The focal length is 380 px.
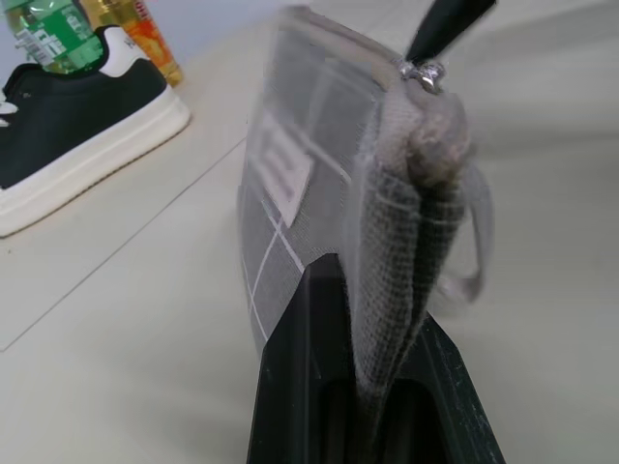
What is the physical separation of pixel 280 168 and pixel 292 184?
0.048ft

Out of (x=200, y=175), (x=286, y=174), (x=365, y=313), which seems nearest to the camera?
(x=365, y=313)

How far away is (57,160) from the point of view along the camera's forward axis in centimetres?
34.3

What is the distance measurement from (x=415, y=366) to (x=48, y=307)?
0.257 meters

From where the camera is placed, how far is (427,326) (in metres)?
0.065

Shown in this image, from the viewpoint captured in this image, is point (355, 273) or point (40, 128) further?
point (40, 128)

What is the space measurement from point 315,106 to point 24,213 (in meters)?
0.339

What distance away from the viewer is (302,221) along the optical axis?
0.114 m

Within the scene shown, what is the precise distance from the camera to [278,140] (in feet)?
0.460

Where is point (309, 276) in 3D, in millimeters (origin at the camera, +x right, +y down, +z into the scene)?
(0, 8, 74)

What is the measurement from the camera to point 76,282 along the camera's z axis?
25.1cm

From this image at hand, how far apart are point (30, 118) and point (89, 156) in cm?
5.4

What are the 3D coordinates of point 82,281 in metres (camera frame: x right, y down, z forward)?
(-0.148, 0.032, 0.249)

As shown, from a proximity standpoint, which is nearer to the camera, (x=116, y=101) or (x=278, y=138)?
(x=278, y=138)

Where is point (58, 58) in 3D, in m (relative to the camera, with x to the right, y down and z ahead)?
(-0.223, -0.157, 0.339)

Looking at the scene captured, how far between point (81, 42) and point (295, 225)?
34.9 centimetres

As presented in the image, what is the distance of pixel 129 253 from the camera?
0.835 feet

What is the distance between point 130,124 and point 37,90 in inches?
3.08

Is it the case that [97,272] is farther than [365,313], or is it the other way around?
[97,272]

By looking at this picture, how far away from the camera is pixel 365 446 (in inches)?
2.36

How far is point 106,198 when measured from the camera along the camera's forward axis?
337 mm

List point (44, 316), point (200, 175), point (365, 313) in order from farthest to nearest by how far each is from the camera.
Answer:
point (200, 175) → point (44, 316) → point (365, 313)

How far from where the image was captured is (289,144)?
0.432ft
